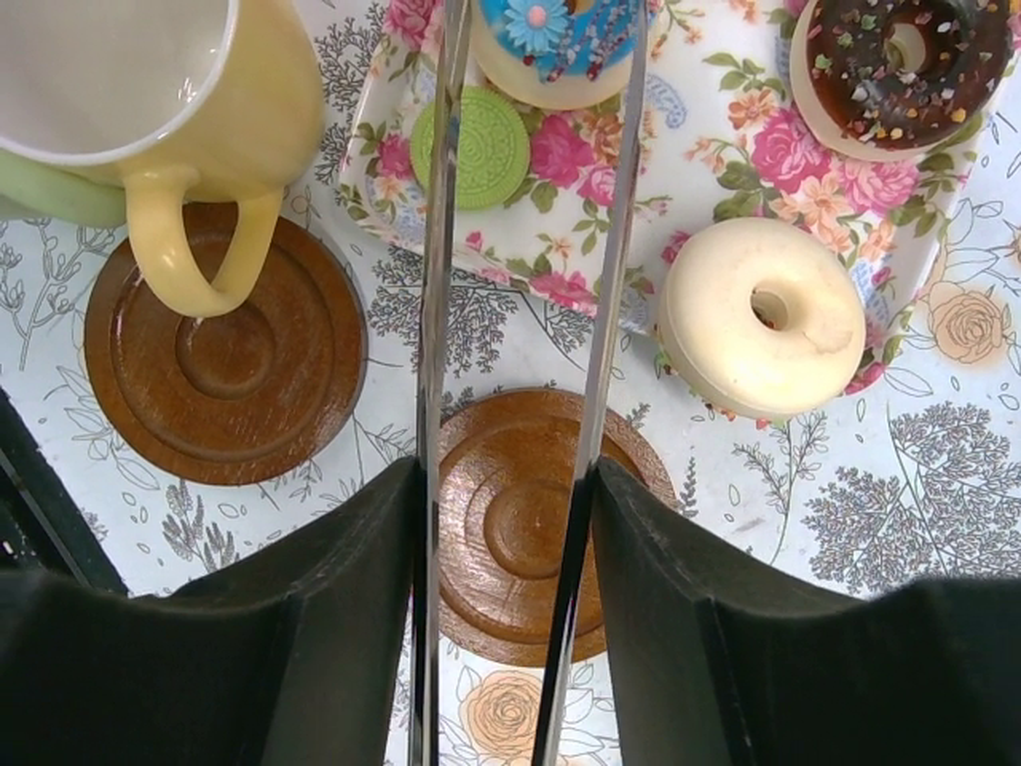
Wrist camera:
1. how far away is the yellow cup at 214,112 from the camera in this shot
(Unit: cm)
15.0 cm
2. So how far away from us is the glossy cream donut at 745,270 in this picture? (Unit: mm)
199 mm
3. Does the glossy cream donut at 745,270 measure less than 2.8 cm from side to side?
No
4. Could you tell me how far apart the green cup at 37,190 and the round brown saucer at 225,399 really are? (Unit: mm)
100 mm
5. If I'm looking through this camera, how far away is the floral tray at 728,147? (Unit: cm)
23.3 cm
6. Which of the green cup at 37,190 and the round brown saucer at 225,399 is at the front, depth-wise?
The green cup
